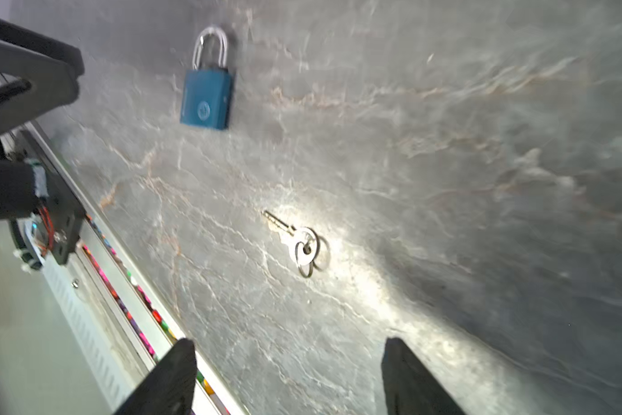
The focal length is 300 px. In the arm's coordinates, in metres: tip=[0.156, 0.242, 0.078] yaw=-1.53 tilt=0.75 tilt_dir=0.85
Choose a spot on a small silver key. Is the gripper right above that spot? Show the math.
Small silver key: at (295, 235)
Spot straight below the gripper: (362, 292)
Error right in the picture ≈ -0.039 m
Error up in the picture ≈ 0.024 m
Picture right, in the arm's axes = (cos(yaw), sin(yaw)) = (cos(-1.53), sin(-1.53)) = (0.041, -0.999)
Picture up, in the arm's axes = (-sin(yaw), cos(yaw)) = (0.999, 0.041)
Move = error right × picture right + error up × picture up = -0.039 × (0.041, -0.999) + 0.024 × (0.999, 0.041) = (0.022, 0.040) m
Goal = tip + move = (0.156, 0.242) + (0.022, 0.040) = (0.178, 0.282) m
Length of the move = √(0.022² + 0.040²) = 0.046 m
Lined up (within 0.02 m)? 0.046 ≥ 0.02, so no
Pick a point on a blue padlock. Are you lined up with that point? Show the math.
Blue padlock: at (207, 100)
Spot straight below the gripper: (362, 292)
Error right in the picture ≈ -0.097 m
Error up in the picture ≈ 0.102 m
Picture right, in the arm's axes = (cos(yaw), sin(yaw)) = (cos(-1.53), sin(-1.53)) = (0.041, -0.999)
Picture up, in the arm's axes = (-sin(yaw), cos(yaw)) = (0.999, 0.041)
Move = error right × picture right + error up × picture up = -0.097 × (0.041, -0.999) + 0.102 × (0.999, 0.041) = (0.098, 0.101) m
Goal = tip + move = (0.156, 0.242) + (0.098, 0.101) = (0.254, 0.343) m
Length of the move = √(0.098² + 0.101²) = 0.141 m
Lined up (within 0.02 m)? 0.141 ≥ 0.02, so no
